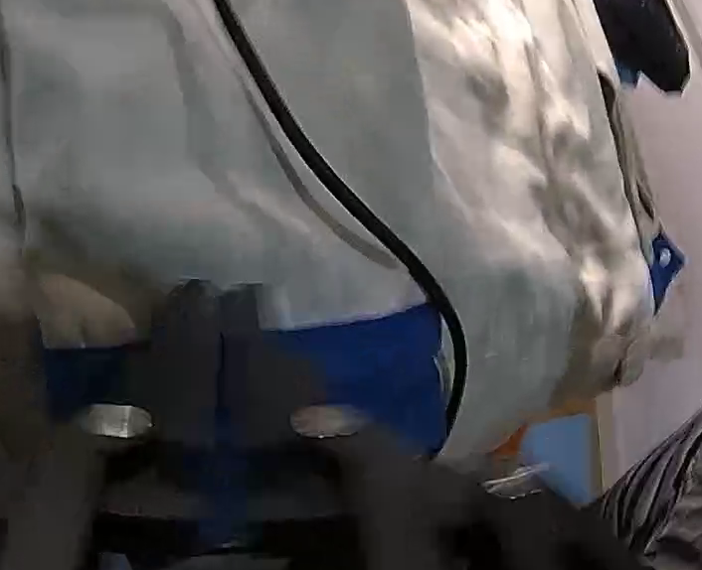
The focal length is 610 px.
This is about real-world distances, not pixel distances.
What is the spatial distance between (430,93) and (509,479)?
0.212 m

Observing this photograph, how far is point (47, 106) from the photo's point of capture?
0.115 metres

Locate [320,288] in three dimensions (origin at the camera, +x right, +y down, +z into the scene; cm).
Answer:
(-0.8, 0.1, 15.6)

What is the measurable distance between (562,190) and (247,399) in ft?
1.098

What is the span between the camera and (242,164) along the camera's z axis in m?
0.142

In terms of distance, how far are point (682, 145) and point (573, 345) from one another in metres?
1.308

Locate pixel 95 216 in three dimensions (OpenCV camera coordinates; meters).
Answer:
(-0.052, -0.013, 0.118)

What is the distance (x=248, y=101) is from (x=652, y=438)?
1529 millimetres

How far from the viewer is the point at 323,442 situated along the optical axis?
0.274ft

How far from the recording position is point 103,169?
0.120 meters

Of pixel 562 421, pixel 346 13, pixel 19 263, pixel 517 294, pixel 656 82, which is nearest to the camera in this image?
pixel 19 263

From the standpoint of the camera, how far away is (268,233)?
144mm

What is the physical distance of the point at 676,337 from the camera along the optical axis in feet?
2.385

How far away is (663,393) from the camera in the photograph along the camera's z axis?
1.364 meters

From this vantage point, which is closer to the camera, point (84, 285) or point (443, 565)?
point (443, 565)

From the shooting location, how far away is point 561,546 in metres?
0.068

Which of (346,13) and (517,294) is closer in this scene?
(346,13)

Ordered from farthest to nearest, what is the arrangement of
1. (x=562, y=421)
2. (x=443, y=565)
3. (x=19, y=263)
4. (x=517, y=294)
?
(x=562, y=421) → (x=517, y=294) → (x=19, y=263) → (x=443, y=565)

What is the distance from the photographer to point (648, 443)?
1.381 m

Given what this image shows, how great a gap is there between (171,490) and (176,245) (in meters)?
0.066

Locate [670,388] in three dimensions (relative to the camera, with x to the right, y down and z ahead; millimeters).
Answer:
(788, 288, 1352)

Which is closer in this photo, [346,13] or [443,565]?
[443,565]

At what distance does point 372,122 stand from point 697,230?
4.675ft
